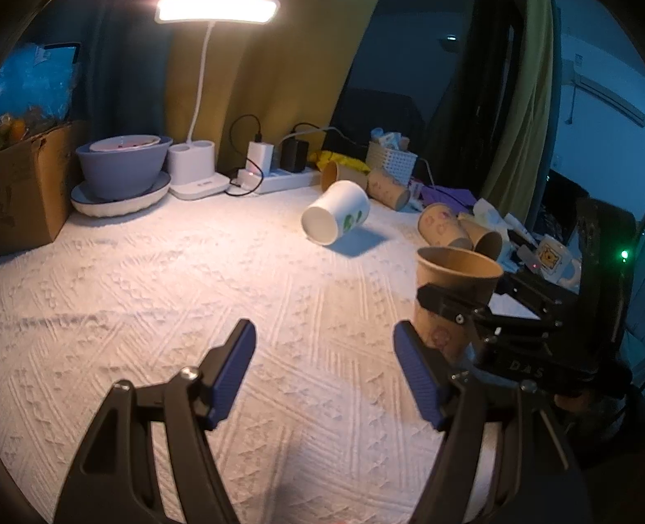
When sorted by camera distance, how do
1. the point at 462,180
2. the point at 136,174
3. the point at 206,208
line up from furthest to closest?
the point at 462,180 > the point at 206,208 > the point at 136,174

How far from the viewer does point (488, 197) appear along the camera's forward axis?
1.025 metres

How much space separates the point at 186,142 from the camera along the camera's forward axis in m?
0.362

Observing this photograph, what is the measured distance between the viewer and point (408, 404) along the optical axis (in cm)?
15.7

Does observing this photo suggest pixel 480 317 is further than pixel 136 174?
No

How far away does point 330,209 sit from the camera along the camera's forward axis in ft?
0.971

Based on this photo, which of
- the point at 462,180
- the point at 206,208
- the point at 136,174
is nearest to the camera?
the point at 136,174

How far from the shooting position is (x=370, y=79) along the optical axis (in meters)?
0.591

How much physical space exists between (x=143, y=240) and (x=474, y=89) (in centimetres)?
139.8

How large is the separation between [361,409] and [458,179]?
4.063ft

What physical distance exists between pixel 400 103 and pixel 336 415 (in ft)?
3.023

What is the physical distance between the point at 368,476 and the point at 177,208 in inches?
14.92

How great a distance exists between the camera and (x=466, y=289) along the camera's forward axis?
5.88 inches

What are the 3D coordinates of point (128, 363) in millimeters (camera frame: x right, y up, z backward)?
(-132, -69, -124)

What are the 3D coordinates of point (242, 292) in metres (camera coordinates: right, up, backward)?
(-0.072, -0.027, -0.218)

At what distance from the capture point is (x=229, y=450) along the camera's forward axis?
10.5cm

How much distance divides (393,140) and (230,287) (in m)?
0.537

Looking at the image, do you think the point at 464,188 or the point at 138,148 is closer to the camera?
the point at 138,148

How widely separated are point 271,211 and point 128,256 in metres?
0.224

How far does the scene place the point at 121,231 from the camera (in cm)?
23.6

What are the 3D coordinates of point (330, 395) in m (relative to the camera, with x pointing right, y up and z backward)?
(0.005, -0.090, -0.154)

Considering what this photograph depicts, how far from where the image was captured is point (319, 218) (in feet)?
0.999

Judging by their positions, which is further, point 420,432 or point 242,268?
point 242,268
